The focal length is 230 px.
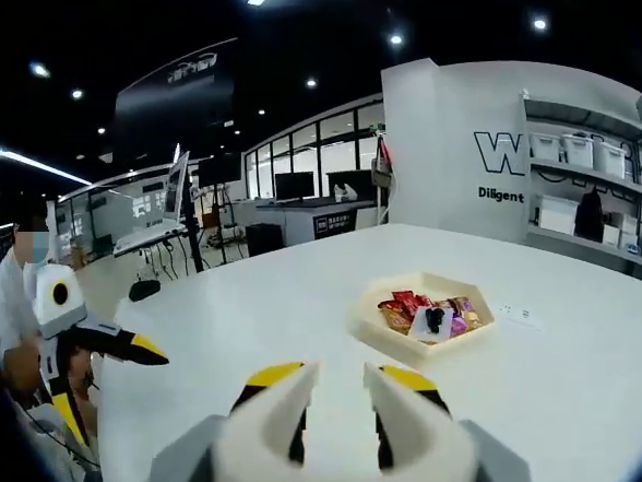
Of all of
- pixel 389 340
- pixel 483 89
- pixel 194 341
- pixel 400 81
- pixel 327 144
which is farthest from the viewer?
pixel 327 144

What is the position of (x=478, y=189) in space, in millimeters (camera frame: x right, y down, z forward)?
(1666, -595, 2006)

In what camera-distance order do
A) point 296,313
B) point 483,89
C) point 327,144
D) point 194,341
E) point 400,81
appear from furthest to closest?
point 327,144 → point 400,81 → point 483,89 → point 296,313 → point 194,341

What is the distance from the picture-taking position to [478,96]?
170.0 cm

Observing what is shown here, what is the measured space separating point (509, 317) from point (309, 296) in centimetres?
36.7

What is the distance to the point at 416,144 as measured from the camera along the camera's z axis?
2.282 m

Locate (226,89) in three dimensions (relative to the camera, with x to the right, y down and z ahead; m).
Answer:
(-0.303, -0.481, 0.564)

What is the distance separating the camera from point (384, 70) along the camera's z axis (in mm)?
2243

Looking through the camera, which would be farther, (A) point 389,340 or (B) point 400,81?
(B) point 400,81

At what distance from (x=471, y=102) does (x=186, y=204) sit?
2738 millimetres

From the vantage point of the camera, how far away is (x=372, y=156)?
3.458m

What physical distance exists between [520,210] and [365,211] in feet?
5.703

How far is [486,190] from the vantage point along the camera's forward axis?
194.7cm

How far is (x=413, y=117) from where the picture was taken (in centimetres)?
221.2

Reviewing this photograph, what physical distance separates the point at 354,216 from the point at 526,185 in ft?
5.810

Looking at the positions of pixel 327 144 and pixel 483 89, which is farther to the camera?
pixel 327 144

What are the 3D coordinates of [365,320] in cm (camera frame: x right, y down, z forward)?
(5.8, 10.4, 28.5)

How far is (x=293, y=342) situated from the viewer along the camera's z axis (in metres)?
0.292

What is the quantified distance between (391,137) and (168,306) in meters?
2.732

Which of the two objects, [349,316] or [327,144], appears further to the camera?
[327,144]

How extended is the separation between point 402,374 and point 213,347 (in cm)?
29.7

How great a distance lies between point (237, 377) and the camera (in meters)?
0.225

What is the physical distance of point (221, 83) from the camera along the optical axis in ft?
1.827
